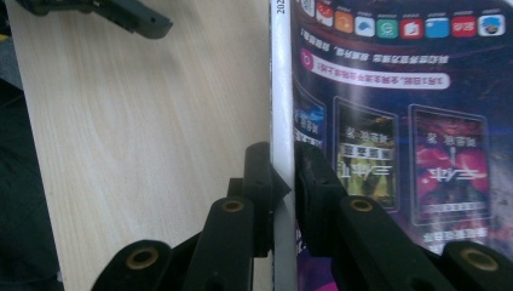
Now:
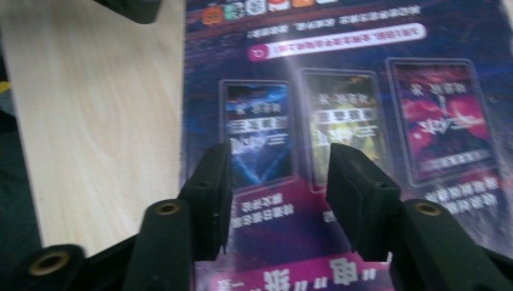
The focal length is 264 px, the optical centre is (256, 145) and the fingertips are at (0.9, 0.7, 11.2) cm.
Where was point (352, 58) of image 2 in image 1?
[379, 98]
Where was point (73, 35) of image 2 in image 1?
[83, 36]
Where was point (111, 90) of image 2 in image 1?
[121, 95]
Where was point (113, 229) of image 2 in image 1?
[118, 229]
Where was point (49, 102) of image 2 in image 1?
[58, 99]
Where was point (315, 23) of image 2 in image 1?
[352, 53]
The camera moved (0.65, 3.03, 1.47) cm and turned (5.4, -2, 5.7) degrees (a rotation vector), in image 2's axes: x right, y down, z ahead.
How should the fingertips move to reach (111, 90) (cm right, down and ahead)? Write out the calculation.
Same point in image 1: (121, 95)
Lens distortion: small
Without the rotation = (121, 95) rotated by (-5.4, 2, -5.7) degrees = (131, 134)
Parallax in y = 134 − 90 = 44 px
Pixels from centre = 134 − 145 = -11 px
Depth = (focal length × move down − pixels from centre × move ahead) ÷ parallax = (264 × 3.03 − (-11) × 1.47) ÷ 44 = (799.92 − (-16.17)) ÷ 44 = 816.09 ÷ 44 = 18.5 cm
Right of the camera = (x − centre x) × depth ÷ focal length = (111 − 256) × 18.5 ÷ 264 = -10.2 cm
Down from the camera = (y − centre y) × depth ÷ focal length = (90 − 145) × 18.5 ÷ 264 = -3.9 cm
From the fingertips = (right, down, depth) − fingertips = (-10.2, -3.9, 18.5) − (0.9, 0.7, 11.2) = (-11.1, -4.6, 7.3) cm
Would closing now pinch that exact spot? no
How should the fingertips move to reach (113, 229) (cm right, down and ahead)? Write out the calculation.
Same point in image 1: (118, 229)
Lens distortion: small
Without the rotation = (118, 229) rotated by (-5.4, 2, -5.7) degrees = (135, 269)
Parallax in y = 269 − 229 = 40 px
Pixels from centre = 269 − 145 = 124 px
Depth = (focal length × move down − pixels from centre × move ahead) ÷ parallax = (264 × 3.03 − 124 × 1.47) ÷ 40 = (799.92 − 182.28) ÷ 40 = 617.64 ÷ 40 = 15.4 cm
Right of the camera = (x − centre x) × depth ÷ focal length = (113 − 256) × 15.4 ÷ 264 = -8.3 cm
Down from the camera = (y − centre y) × depth ÷ focal length = (229 − 145) × 15.4 ÷ 264 = 4.9 cm
From the fingertips = (right, down, depth) − fingertips = (-8.3, 4.9, 15.4) − (0.9, 0.7, 11.2) = (-9.2, 4.2, 4.2) cm
Would closing now pinch that exact spot? no
